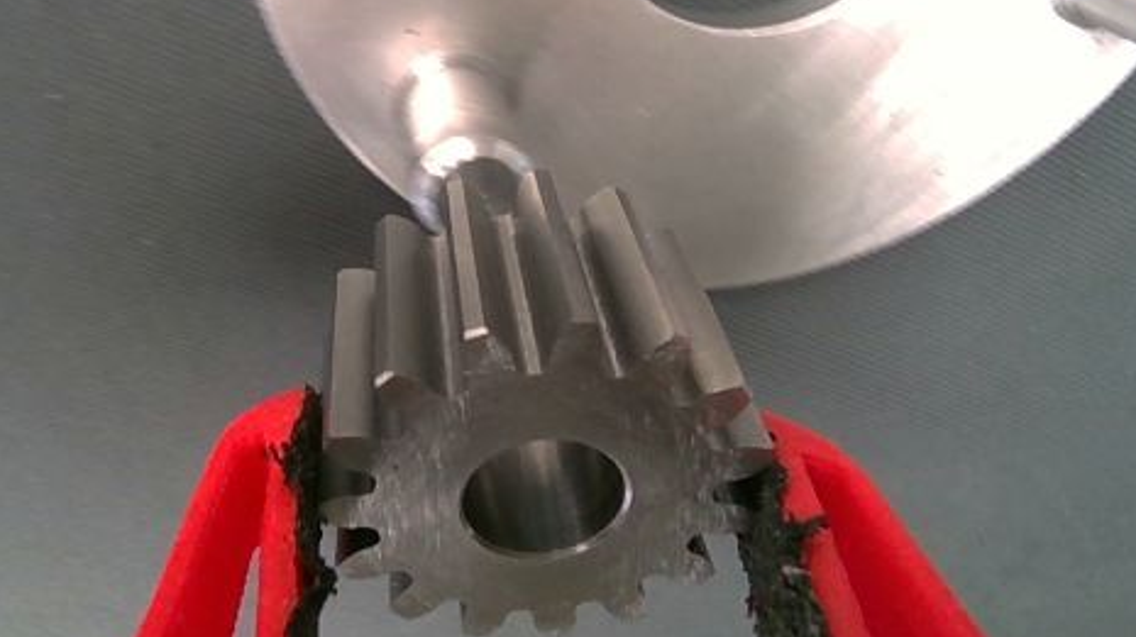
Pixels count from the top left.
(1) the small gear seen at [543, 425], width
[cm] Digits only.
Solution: 3.7
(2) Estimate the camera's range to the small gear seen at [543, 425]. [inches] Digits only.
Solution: 3.2
